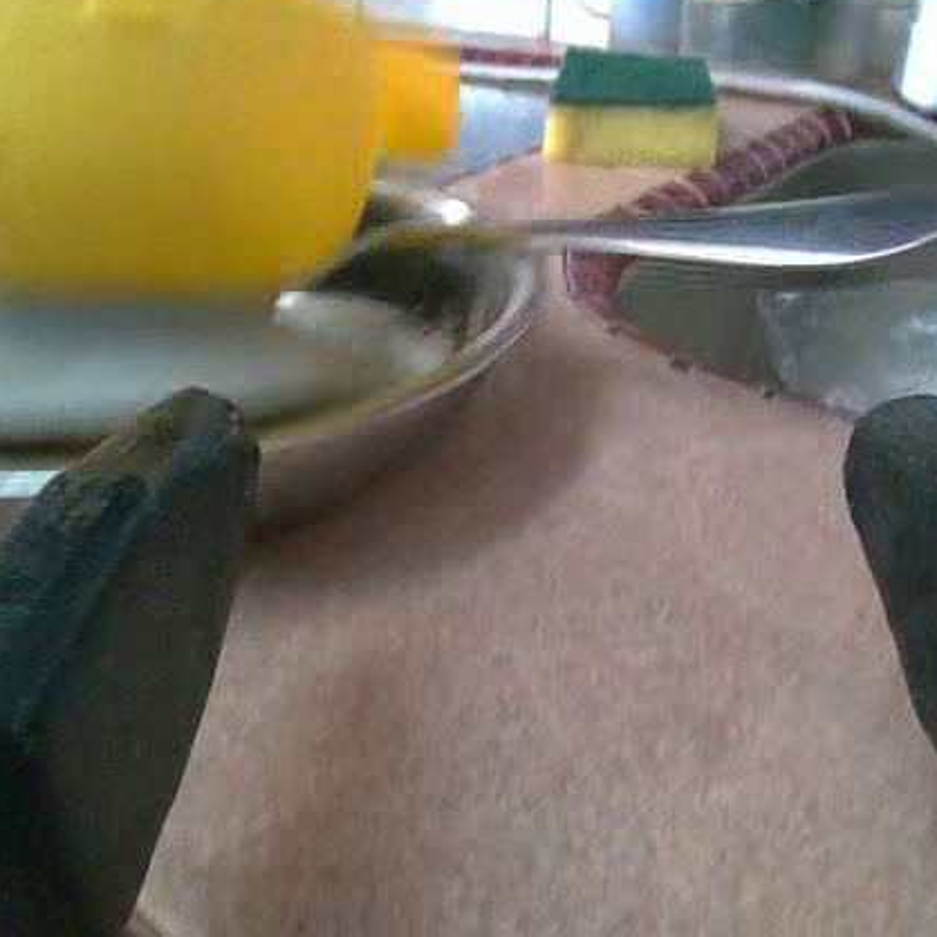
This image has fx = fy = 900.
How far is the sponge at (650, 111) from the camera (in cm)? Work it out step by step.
Actual size ≈ 6.4 cm
Edges: (552, 102), (715, 117)
Apparent size = √((715 − 552)² + (117 − 102)²) = 164 px
Depth = focal length × actual size ÷ apparent size = 900 × 6.4 ÷ 164 = 35.1 cm
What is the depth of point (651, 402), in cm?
19.1
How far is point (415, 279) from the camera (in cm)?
19.9
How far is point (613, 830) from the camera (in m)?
0.105
